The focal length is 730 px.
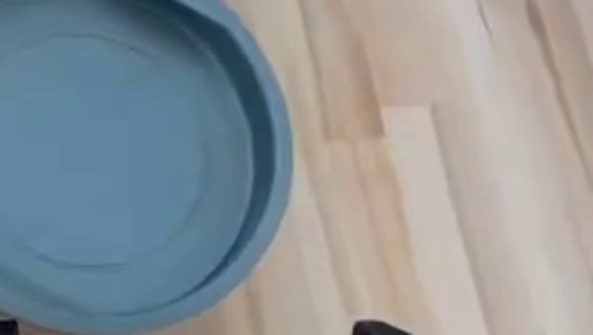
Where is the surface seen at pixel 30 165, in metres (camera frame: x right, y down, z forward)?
(-0.042, -0.001, 0.111)

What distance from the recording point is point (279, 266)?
0.860 ft

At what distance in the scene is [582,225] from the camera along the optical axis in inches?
13.10

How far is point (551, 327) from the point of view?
0.31 metres

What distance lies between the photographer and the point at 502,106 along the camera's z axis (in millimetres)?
335

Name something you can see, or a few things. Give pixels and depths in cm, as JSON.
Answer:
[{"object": "grey lid", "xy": [90, 131], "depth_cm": 11.7}]

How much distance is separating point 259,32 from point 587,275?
0.17 meters

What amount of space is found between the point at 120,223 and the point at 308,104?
0.597 ft

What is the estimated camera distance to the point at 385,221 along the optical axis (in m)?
0.29

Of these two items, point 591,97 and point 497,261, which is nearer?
point 497,261

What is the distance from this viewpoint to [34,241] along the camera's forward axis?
0.11 metres

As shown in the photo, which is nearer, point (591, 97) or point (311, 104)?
point (311, 104)

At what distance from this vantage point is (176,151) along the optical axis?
12.3 cm

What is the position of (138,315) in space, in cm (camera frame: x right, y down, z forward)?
(-2.4, 2.3, 10.9)

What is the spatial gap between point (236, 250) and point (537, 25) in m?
0.28

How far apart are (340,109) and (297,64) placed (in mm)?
24

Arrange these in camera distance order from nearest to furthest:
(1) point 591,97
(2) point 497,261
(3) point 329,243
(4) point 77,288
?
(4) point 77,288 → (3) point 329,243 → (2) point 497,261 → (1) point 591,97

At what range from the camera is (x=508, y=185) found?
322 mm
